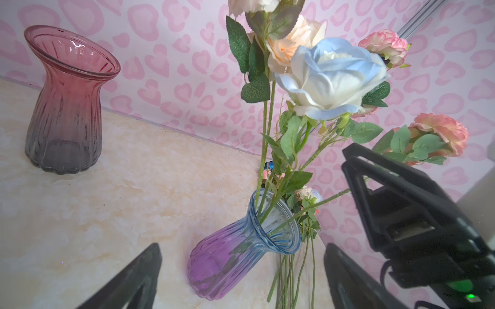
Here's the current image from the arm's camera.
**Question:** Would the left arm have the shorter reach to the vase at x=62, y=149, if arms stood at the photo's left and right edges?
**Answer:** Yes.

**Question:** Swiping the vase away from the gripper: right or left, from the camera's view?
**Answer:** Left.

